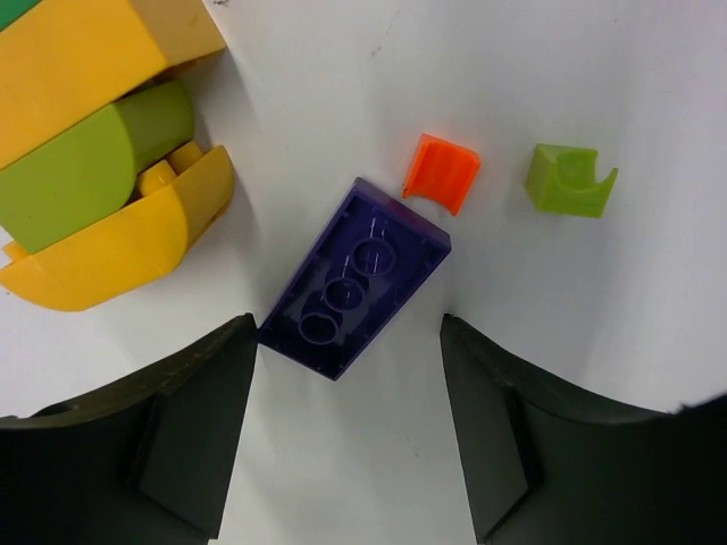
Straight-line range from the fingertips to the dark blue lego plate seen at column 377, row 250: three centimetres.
